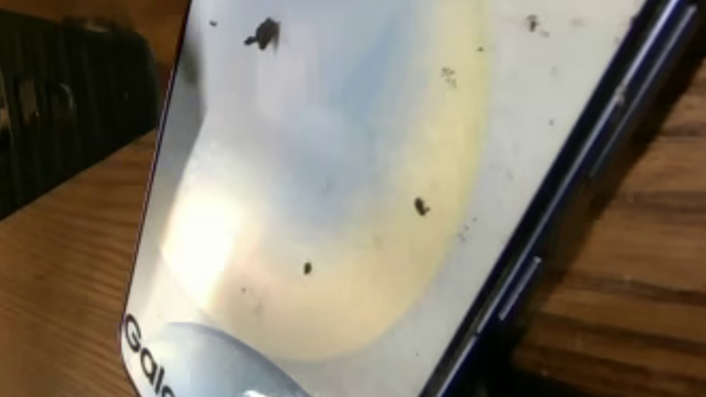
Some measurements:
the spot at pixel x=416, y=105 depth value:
0.09 metres.
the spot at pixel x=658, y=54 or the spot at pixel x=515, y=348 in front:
The spot at pixel x=658, y=54.
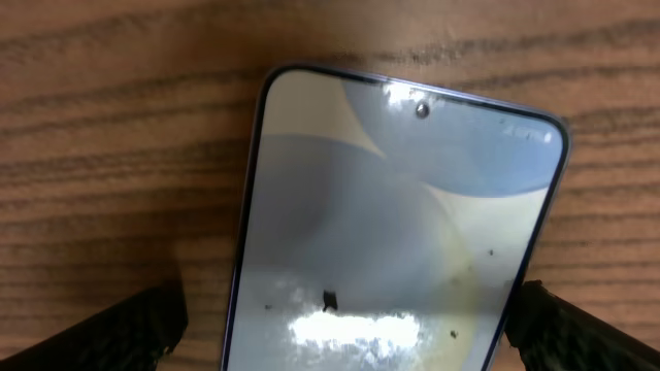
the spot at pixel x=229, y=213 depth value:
0.09 metres.
